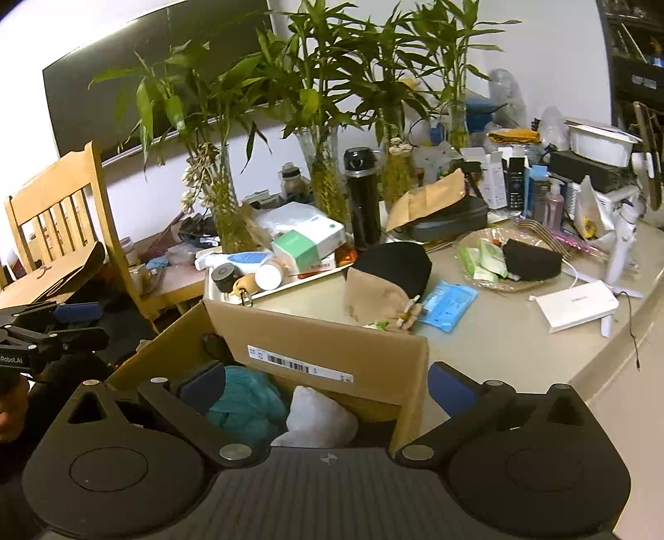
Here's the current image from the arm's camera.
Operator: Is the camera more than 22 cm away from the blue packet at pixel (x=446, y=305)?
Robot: Yes
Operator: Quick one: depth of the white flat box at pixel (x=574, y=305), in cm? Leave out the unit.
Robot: 40.6
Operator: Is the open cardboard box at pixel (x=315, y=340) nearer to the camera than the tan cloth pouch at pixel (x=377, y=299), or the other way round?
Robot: open cardboard box
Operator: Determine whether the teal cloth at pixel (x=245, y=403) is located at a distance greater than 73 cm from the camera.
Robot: No
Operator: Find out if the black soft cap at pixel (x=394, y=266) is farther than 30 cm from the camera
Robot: Yes
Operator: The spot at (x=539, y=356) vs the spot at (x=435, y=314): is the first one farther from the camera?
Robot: No
